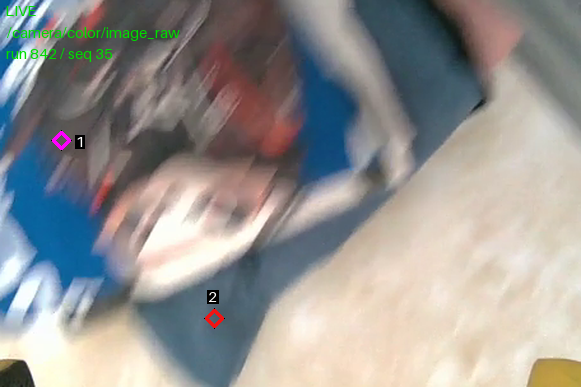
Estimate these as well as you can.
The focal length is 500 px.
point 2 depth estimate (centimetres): 26.3
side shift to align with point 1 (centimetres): left 10.5
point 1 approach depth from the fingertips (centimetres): 16.2
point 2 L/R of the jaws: left
